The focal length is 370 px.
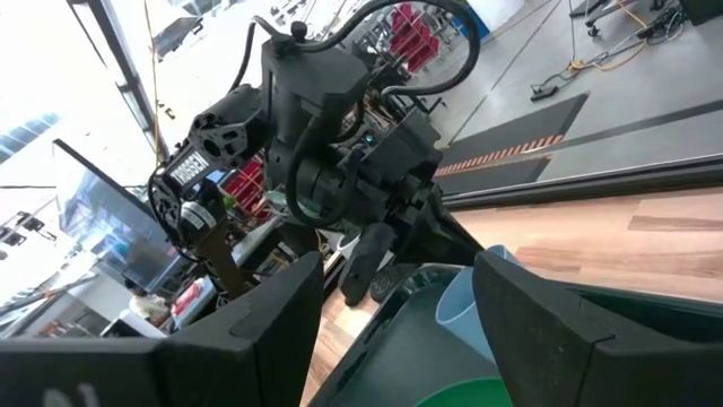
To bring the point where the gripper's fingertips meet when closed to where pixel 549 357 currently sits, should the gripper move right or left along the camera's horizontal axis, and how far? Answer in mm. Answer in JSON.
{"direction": "right", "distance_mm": 25}

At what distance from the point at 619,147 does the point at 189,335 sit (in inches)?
98.03

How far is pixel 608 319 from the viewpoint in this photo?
65mm

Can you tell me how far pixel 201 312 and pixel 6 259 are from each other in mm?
3823

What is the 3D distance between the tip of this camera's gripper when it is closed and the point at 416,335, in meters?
0.42

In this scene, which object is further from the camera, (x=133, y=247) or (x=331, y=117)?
(x=133, y=247)

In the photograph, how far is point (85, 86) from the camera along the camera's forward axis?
3.61 m

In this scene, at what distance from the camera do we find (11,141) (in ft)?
11.62

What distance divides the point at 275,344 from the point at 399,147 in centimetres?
25.1

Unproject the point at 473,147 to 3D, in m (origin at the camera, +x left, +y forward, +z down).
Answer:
(-1.082, 3.675, -0.595)

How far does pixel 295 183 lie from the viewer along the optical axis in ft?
1.02

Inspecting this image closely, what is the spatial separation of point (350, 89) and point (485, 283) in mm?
219

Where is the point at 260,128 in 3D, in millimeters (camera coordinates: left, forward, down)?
(95, 328, -70)

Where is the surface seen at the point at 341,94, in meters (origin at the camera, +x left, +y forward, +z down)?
(0.018, 0.275, -0.085)

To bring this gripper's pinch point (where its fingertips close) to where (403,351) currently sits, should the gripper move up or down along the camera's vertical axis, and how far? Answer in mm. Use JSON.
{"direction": "down", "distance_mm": 177}

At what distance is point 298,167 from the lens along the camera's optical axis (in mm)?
307

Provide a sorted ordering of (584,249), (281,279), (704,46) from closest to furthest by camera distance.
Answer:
(281,279) < (584,249) < (704,46)

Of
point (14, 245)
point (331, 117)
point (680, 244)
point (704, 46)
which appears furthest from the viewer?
point (14, 245)

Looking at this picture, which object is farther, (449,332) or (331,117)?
(449,332)

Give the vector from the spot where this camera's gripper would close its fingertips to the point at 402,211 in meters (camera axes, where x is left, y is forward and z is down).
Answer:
(-0.021, 0.207, -0.014)

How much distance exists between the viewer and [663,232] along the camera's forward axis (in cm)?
33.8

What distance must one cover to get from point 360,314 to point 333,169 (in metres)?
0.44

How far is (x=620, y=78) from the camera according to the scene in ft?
8.39

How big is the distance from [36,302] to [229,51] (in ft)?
11.22

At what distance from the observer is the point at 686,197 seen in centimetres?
34.5

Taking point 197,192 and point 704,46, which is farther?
point 704,46

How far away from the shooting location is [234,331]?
6.1 centimetres
